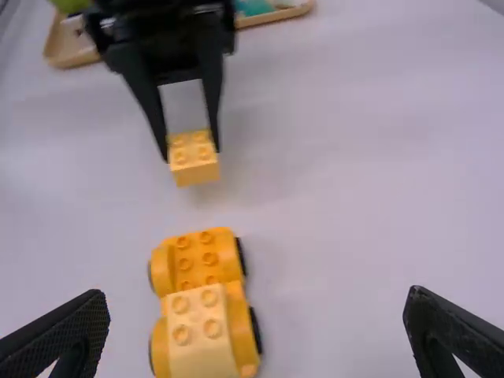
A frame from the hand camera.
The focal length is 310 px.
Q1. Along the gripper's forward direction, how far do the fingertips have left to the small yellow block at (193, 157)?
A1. 13.4 cm from the fingertips.

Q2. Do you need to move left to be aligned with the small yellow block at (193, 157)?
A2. Yep.

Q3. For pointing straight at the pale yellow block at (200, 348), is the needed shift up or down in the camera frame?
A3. Down.

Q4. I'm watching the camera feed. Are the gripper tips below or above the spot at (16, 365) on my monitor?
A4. In the photo, the gripper tips are above the spot at (16, 365).

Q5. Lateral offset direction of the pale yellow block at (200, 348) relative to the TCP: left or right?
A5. Easy: left.

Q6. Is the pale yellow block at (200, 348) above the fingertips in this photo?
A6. Nope.

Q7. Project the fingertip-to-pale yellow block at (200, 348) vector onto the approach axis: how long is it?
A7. Approximately 3.4 cm.

